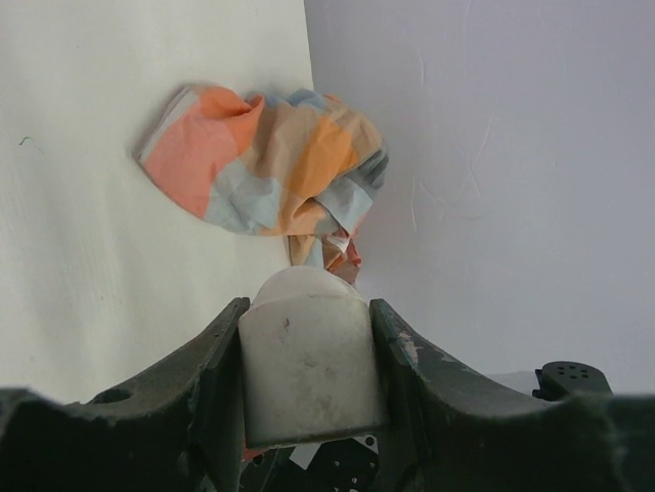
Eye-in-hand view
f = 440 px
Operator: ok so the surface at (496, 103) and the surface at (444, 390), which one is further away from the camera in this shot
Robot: The surface at (496, 103)
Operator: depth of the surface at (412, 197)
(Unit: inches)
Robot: 32 inches
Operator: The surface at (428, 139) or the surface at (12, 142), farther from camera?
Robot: The surface at (428, 139)
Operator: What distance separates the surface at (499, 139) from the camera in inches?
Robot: 29 inches
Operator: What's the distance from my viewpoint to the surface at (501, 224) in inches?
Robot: 30 inches
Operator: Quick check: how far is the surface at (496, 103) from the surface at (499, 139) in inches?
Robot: 2 inches
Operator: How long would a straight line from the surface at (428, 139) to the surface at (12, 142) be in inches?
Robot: 24 inches
